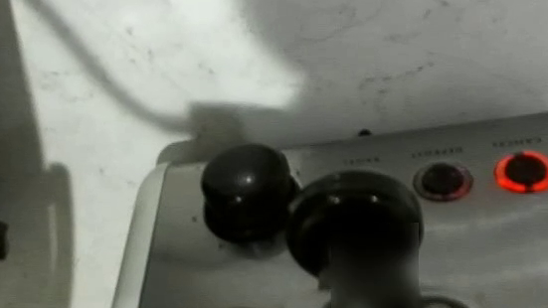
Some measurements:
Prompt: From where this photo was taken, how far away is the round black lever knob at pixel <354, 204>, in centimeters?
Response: 16.6 centimeters.

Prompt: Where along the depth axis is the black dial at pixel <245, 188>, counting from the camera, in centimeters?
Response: Approximately 20.1 centimeters.

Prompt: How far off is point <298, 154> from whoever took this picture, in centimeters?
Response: It's roughly 23.1 centimeters from the lens.

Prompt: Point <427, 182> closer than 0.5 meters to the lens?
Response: yes

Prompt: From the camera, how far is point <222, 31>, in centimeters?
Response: The depth is 23.5 centimeters.

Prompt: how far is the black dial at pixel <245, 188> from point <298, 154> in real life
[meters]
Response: 0.036 meters

